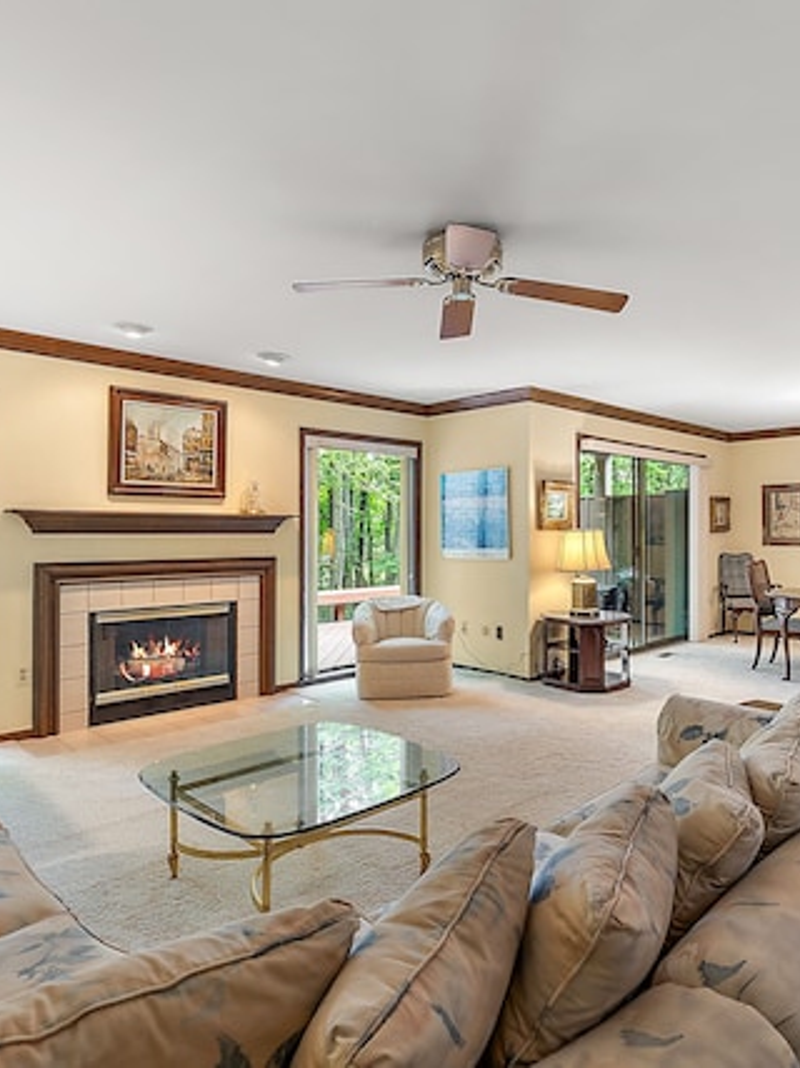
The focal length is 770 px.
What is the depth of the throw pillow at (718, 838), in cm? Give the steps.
Edges: (722, 740), (670, 935)
True size ≈ 34.2 cm
Size in pixels = √((722 − 670)² + (935 − 740)²) = 202 px
Depth = focal length × true size / size in pixels = 770 × 34.2 / 202 = 130.4 cm
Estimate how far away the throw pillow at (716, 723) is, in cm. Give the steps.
Edges: (660, 708), (768, 722)
True size ≈ 36.5 cm
Size in pixels = √((768 − 660)² + (722 − 708)²) = 109 px
Depth = focal length × true size / size in pixels = 770 × 36.5 / 109 = 257.8 cm
